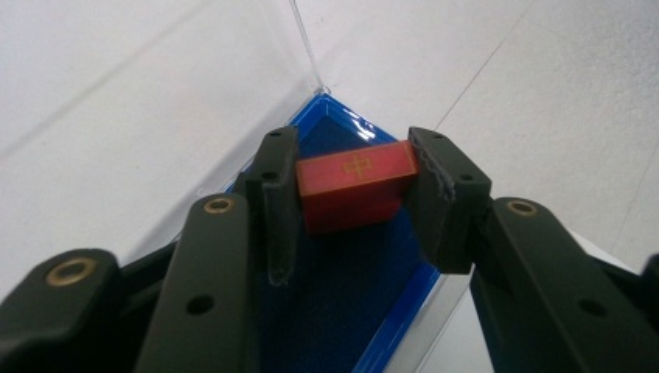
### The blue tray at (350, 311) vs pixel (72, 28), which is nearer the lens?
The blue tray at (350, 311).

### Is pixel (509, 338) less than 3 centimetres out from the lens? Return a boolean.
False

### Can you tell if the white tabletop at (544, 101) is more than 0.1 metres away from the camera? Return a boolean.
True

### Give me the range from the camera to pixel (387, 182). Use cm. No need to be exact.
10 centimetres.

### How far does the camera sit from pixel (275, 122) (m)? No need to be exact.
0.16 metres.

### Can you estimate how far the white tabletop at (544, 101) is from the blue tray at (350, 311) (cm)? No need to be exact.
15 centimetres.

